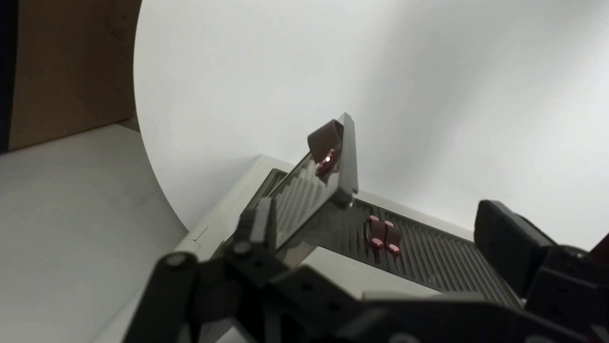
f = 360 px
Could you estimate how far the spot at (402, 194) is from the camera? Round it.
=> 66 centimetres
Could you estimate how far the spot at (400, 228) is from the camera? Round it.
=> 59 centimetres
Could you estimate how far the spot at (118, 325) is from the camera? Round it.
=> 27 centimetres
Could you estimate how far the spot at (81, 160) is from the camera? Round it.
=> 113 centimetres
